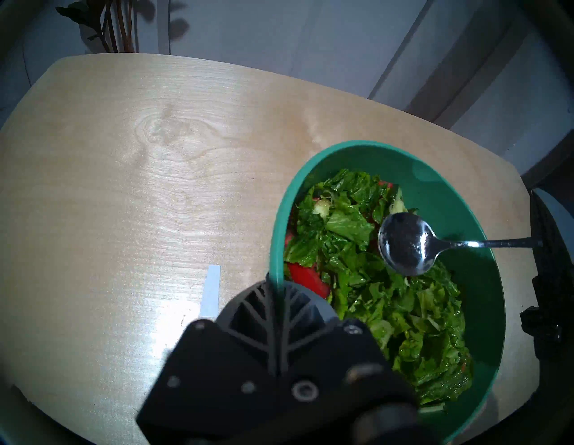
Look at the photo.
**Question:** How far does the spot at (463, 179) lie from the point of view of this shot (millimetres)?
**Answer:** Around 374 millimetres.

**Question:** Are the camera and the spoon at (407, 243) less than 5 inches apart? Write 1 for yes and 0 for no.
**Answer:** 0

